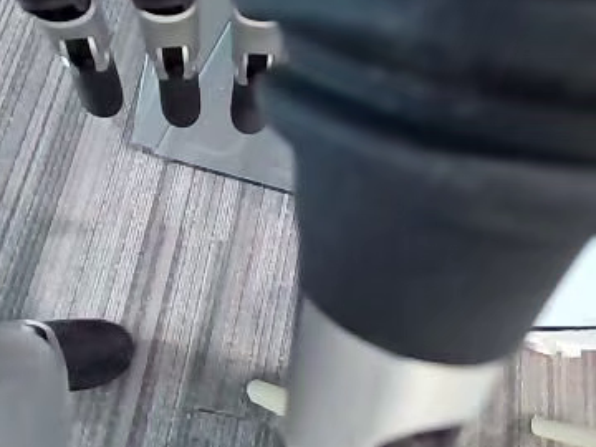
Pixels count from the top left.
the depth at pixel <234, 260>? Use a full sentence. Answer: Pixel <234, 260> is at a depth of 583 mm.
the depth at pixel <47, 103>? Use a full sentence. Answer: Pixel <47, 103> is at a depth of 538 mm.
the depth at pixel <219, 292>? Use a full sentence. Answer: Pixel <219, 292> is at a depth of 568 mm.
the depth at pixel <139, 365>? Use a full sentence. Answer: Pixel <139, 365> is at a depth of 520 mm.
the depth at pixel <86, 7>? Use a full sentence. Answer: Pixel <86, 7> is at a depth of 106 mm.
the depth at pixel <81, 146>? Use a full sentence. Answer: Pixel <81, 146> is at a depth of 544 mm.
